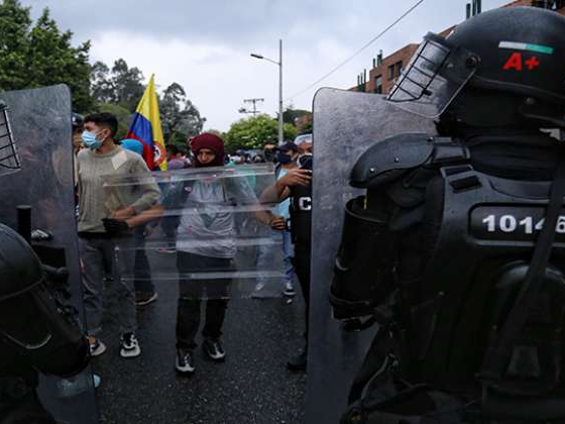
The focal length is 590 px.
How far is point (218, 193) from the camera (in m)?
3.939
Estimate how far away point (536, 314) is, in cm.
202.0
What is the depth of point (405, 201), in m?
2.220
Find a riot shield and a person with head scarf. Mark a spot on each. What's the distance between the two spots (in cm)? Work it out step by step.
Riot shield: at (208, 230), depth ≈ 401.4 cm
Person with head scarf: at (206, 246), depth ≈ 397.9 cm
Gap across the image ≈ 10.9 cm
Depth gap = 401.4 − 397.9 = 3.5 cm
Total distance = √(gap across the image² + depth gap²) = √(10.9² + 3.5²) = 11.4 cm
